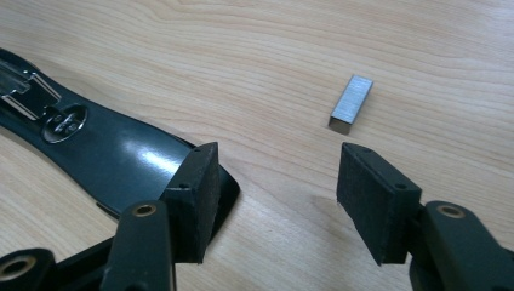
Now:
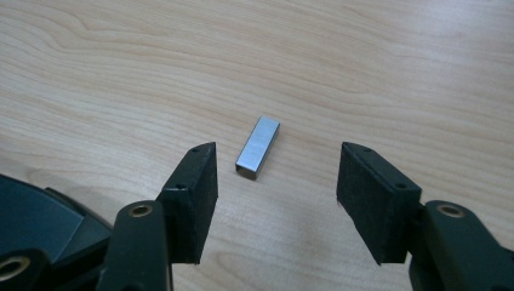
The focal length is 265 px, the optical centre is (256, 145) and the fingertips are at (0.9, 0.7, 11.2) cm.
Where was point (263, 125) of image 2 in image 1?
[354, 86]
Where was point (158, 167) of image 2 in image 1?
[251, 119]
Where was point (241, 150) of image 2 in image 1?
[334, 108]
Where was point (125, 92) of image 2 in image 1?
[217, 55]
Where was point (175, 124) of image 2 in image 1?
[265, 82]
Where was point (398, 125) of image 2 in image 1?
[505, 89]
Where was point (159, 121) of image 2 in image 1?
[250, 80]
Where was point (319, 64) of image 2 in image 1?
[409, 31]
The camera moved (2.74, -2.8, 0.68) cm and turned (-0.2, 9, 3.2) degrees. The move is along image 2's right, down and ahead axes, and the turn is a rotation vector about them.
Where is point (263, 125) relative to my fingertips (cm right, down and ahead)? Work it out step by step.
In image 1: (354, 86)
Lens distortion: small
Corrected for the turn = (354, 86) rotated by (0.2, -9, -3.2) degrees = (306, 84)
Parallax in x = 306 - 263 = 43 px
Pixels from centre = 306 - 256 = 50 px
Depth = (focal length * move right - pixels from centre * move ahead) / parallax = (265 * 2.74 - 50 * 0.68) / 43 = (726.1 - 34) / 43 = 692.1 / 43 = 16.1 cm
Right of the camera = (x - centre x) * depth / focal length = (263 - 256) * 16.1 / 265 = 0.4 cm
Down from the camera = (y - centre y) * depth / focal length = (125 - 145) * 16.1 / 265 = -1.2 cm
From the fingertips = (right, down, depth) - fingertips = (0.4, -1.2, 16.1) - (0.9, 0.7, 11.2) = (-0.5, -1.9, 4.9) cm
If I closed now, would that point be between the fingertips? no
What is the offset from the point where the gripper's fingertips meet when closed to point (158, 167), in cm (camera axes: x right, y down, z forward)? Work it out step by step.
In image 1: (251, 119)
Lens distortion: small
Corrected for the turn = (251, 119) rotated by (0.2, -9, -3.2) degrees = (207, 119)
Parallax in x = 207 - 158 = 49 px
Pixels from centre = 207 - 256 = -49 px
Depth = (focal length * move right - pixels from centre * move ahead) / parallax = (265 * 2.74 - (-49) * 0.68) / 49 = (726.1 - (-33.32)) / 49 = 759.42 / 49 = 15.5 cm
Right of the camera = (x - centre x) * depth / focal length = (158 - 256) * 15.5 / 265 = -5.7 cm
Down from the camera = (y - centre y) * depth / focal length = (167 - 145) * 15.5 / 265 = 1.3 cm
From the fingertips = (right, down, depth) - fingertips = (-5.7, 1.3, 15.5) - (0.9, 0.7, 11.2) = (-6.6, 0.6, 4.3) cm
If I closed now, would that point be between the fingertips? no
